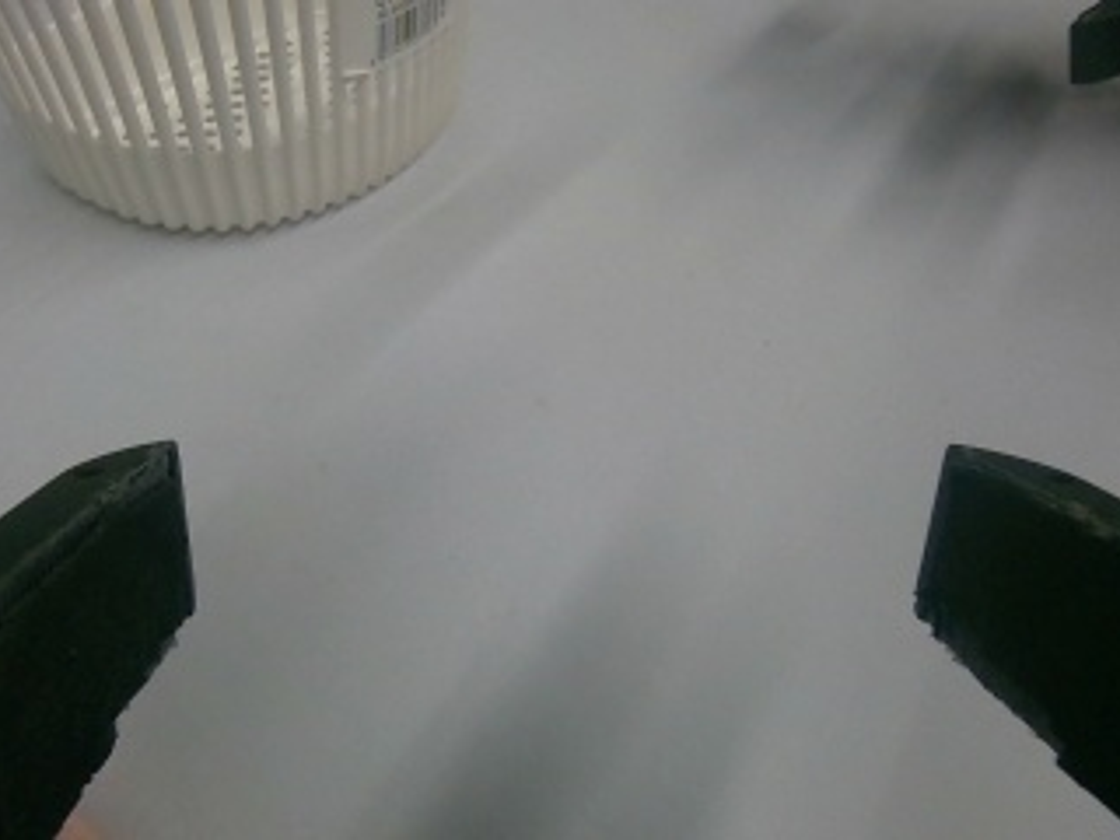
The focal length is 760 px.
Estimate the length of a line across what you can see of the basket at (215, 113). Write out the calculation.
Real span ≈ 13.0 cm
Edges: (12, 115), (449, 115)
Span in the image = 449 − 12 = 437 px
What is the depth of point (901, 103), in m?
0.312
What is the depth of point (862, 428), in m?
0.211
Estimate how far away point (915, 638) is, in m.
0.176
